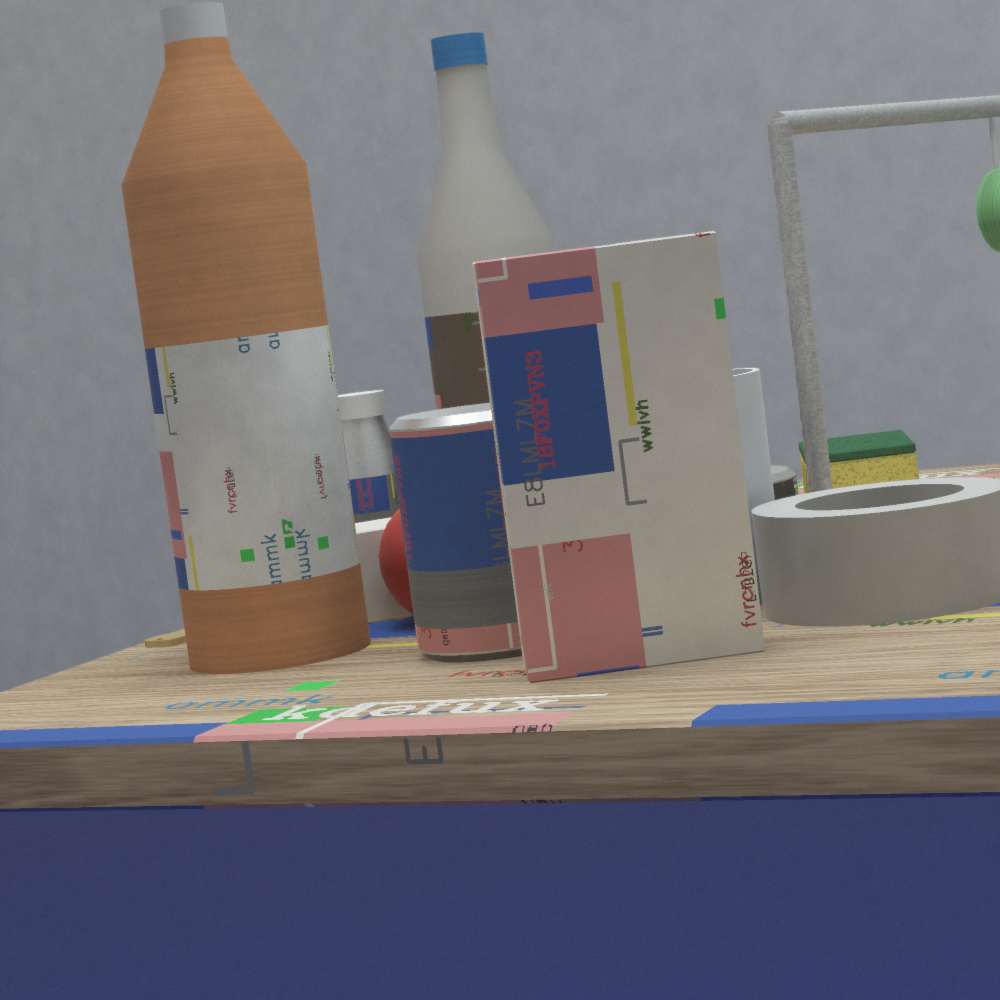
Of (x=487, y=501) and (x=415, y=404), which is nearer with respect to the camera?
(x=487, y=501)

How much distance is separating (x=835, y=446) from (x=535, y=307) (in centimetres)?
52.4

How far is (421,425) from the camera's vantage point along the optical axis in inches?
40.62

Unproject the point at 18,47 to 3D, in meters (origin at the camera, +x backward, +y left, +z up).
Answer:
(-5.750, 1.183, 1.112)

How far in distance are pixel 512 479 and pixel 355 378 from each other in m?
4.38

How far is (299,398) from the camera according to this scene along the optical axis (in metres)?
1.09

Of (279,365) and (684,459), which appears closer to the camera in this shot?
(684,459)

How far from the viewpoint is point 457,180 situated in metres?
1.28

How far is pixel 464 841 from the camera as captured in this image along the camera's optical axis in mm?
4389

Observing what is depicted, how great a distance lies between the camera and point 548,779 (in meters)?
0.88

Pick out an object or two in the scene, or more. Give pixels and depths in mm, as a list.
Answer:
- box (619, 456): 960 mm

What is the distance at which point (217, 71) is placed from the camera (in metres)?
1.09

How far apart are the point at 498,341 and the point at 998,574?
24.7 centimetres

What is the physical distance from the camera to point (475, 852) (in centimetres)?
429.5

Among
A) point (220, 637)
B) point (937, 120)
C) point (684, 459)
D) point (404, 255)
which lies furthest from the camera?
point (404, 255)

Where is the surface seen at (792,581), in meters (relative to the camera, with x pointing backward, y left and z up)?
(-1.024, -0.128, -0.036)

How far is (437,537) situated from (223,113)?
22.4cm

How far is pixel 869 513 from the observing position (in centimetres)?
99.9
